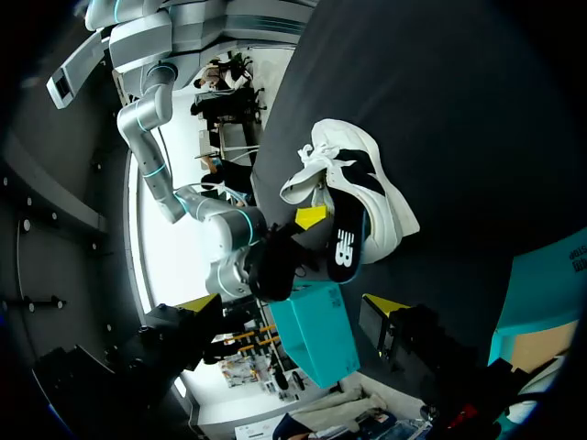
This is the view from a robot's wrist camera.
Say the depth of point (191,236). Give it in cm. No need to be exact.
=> 296
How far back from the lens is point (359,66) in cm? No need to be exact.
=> 25
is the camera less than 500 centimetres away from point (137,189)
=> Yes
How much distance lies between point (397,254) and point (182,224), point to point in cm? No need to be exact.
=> 337
